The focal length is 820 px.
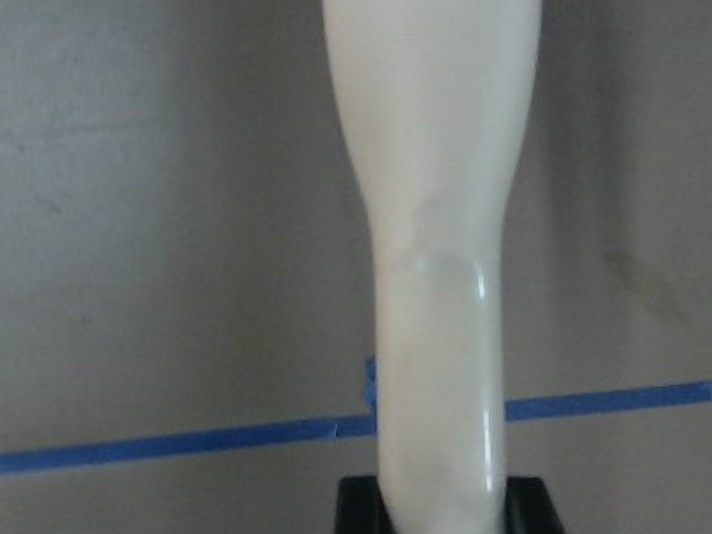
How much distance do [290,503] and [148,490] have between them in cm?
5.6

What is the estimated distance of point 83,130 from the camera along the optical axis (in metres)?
0.271

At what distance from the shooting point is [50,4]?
255 millimetres

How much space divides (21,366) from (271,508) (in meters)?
0.111

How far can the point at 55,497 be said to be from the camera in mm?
330

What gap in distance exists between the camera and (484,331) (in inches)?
5.70

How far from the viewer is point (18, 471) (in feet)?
1.066

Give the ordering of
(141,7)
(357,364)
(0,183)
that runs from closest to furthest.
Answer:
(141,7)
(0,183)
(357,364)

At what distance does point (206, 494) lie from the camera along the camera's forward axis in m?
0.329

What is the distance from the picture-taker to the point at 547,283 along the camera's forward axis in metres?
0.293

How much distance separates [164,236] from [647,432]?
7.84 inches

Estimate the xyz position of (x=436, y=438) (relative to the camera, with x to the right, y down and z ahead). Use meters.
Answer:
(0.014, 0.030, 0.144)

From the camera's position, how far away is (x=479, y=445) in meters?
0.144

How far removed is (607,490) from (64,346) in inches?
8.60

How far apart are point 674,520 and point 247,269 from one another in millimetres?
204

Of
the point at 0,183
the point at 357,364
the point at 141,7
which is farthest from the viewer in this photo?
the point at 357,364

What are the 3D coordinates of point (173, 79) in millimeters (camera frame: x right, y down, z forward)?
(-59, -61, 264)

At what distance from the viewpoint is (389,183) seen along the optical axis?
144 millimetres

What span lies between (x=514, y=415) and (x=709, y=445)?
0.262 feet

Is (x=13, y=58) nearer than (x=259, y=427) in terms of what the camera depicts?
Yes

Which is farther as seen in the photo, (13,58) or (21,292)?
(21,292)

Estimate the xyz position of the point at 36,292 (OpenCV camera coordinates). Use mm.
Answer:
(-114, 9, 294)

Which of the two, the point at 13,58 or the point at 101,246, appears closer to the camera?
the point at 13,58
